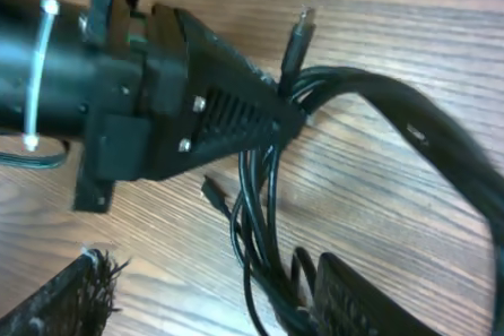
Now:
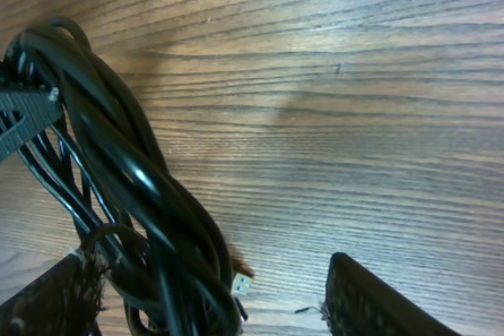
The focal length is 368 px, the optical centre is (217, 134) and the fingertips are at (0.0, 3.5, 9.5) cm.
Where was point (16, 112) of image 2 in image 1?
[277, 120]
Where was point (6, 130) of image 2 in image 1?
[259, 130]
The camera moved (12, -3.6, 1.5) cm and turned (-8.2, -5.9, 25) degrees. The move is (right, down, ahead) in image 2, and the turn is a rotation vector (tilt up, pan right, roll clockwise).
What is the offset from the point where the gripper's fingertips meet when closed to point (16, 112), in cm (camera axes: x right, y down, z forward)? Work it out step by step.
Match in image 1: (277, 120)
Lens distortion: small
Without the rotation = (277, 120) rotated by (8.2, 5.9, -25) degrees = (293, 34)
Disparity in x = 293 - 16 = 277 px
Pixels from centre = 293 - 217 = 76 px
Depth = (focal length · move right - pixels from centre · move ahead) / disparity = (368 · 12 - 76 · 1.5) / 277 = (4416 - 114) / 277 = 4302 / 277 = 15.5 cm
Right of the camera = (x - centre x) · depth / focal length = (16 - 217) · 15.5 / 368 = -8.5 cm
Down from the camera = (y - centre y) · depth / focal length = (112 - 134) · 15.5 / 368 = -0.9 cm
From the fingertips = (right, down, depth) - fingertips = (-8.5, -0.9, 15.5) - (0.0, 3.5, 9.5) = (-8.5, -4.4, 6.0) cm
Between the fingers? no
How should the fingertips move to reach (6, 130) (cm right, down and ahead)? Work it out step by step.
Match in image 1: (259, 130)
Lens distortion: small
Without the rotation = (259, 130) rotated by (8.2, 5.9, -25) degrees = (280, 52)
Disparity in x = 280 - 6 = 274 px
Pixels from centre = 280 - 217 = 63 px
Depth = (focal length · move right - pixels from centre · move ahead) / disparity = (368 · 12 - 63 · 1.5) / 274 = (4416 - 94.5) / 274 = 4321.5 / 274 = 15.8 cm
Right of the camera = (x - centre x) · depth / focal length = (6 - 217) · 15.8 / 368 = -9.1 cm
Down from the camera = (y - centre y) · depth / focal length = (130 - 134) · 15.8 / 368 = -0.2 cm
From the fingertips = (right, down, depth) - fingertips = (-9.1, -0.2, 15.8) - (0.0, 3.5, 9.5) = (-9.1, -3.7, 6.3) cm
Between the fingers? no
